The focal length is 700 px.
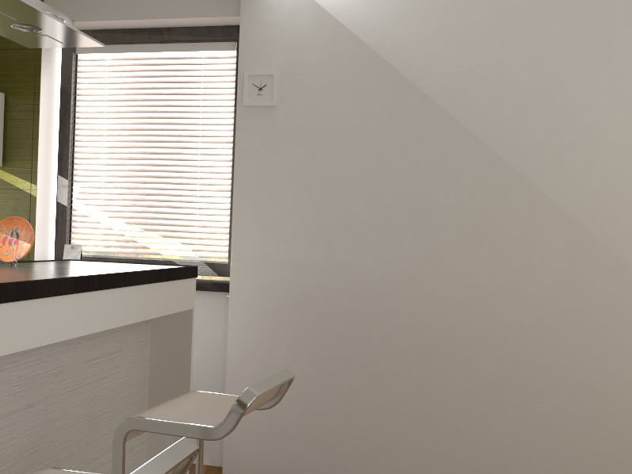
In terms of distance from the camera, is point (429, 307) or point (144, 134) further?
point (144, 134)

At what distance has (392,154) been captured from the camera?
357 centimetres

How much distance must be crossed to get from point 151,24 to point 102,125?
929 cm

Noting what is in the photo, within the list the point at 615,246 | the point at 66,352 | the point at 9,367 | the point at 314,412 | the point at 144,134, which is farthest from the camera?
the point at 144,134

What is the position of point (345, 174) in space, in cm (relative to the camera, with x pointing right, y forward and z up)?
(15, 361, 32)

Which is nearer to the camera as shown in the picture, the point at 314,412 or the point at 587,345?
the point at 587,345

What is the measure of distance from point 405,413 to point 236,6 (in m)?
2.35

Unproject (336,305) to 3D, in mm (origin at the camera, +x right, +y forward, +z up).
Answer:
(106, 3618, -353)

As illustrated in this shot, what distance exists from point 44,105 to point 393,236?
2227 mm

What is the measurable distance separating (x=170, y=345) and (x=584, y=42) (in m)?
2.42

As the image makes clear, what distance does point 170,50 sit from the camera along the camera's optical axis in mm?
4119

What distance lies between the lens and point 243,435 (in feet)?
12.2

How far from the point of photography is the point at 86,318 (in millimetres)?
2276

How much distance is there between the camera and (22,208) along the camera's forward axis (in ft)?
13.5

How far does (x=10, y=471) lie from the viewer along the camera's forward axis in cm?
224

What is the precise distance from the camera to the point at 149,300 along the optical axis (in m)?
2.74

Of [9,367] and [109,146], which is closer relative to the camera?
[9,367]

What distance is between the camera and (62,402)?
99.5 inches

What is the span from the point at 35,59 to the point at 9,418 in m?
2.57

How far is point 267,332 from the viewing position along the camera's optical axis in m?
3.69

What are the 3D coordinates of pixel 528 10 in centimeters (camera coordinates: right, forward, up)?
(103, 344, 109)

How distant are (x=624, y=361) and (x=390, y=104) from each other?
5.48 feet

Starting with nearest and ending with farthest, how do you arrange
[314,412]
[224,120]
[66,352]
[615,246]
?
[66,352] → [615,246] → [314,412] → [224,120]
